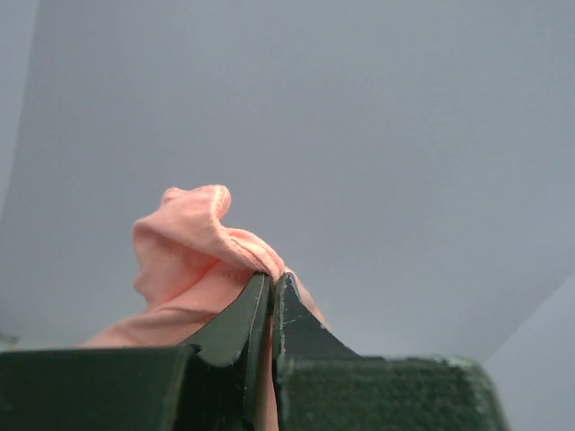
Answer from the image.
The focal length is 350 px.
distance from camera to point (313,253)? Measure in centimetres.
Approximately 69.8 cm.
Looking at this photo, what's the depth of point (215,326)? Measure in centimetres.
Depth: 8.6 cm.
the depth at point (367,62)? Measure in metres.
Roughly 0.534 m.
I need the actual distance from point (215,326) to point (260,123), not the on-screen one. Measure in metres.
roughly 0.504 m
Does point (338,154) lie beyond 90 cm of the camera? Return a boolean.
False
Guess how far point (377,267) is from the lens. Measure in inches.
Its depth is about 29.2 in.
